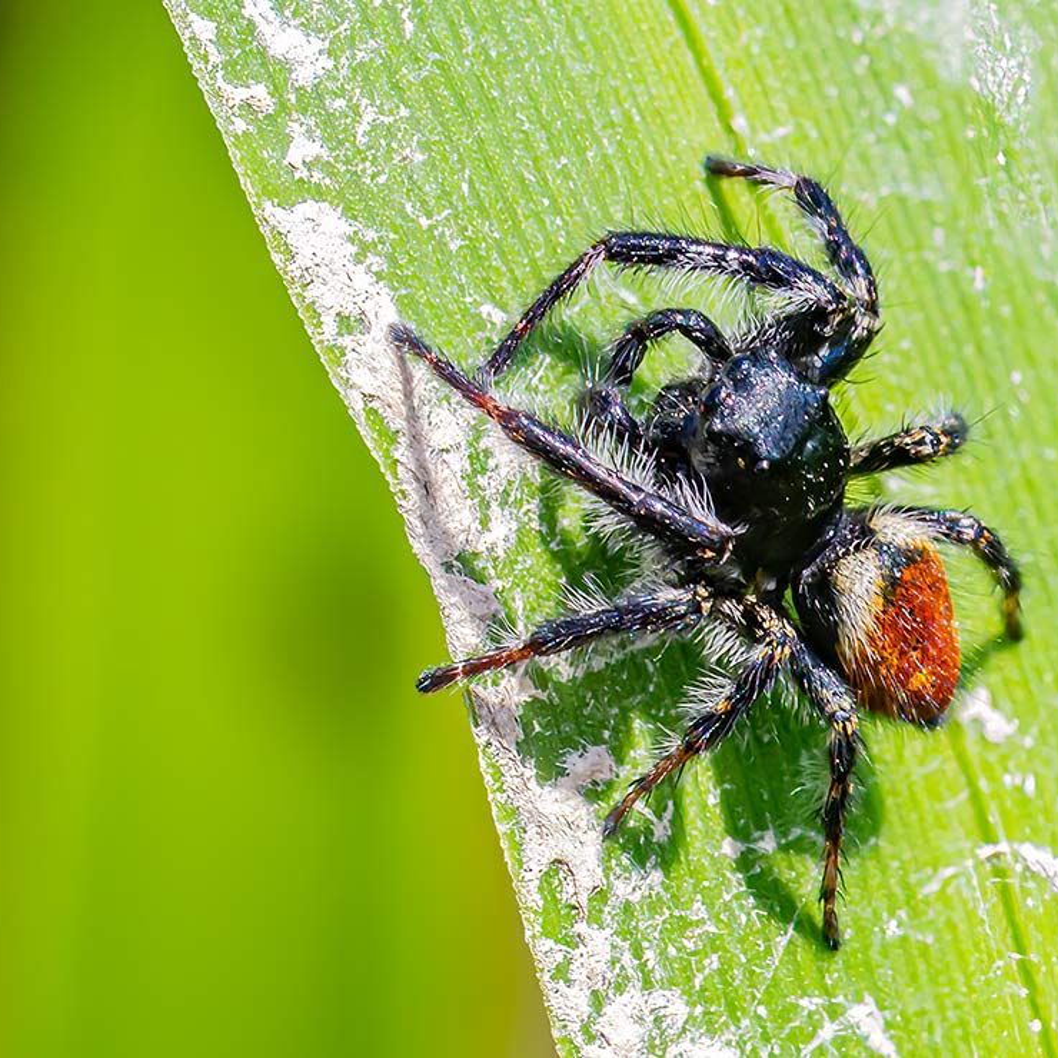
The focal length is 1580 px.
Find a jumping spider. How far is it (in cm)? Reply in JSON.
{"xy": [758, 501], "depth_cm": 3.7}
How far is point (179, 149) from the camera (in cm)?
4.1
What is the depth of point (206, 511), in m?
0.040
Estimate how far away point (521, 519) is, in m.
0.035
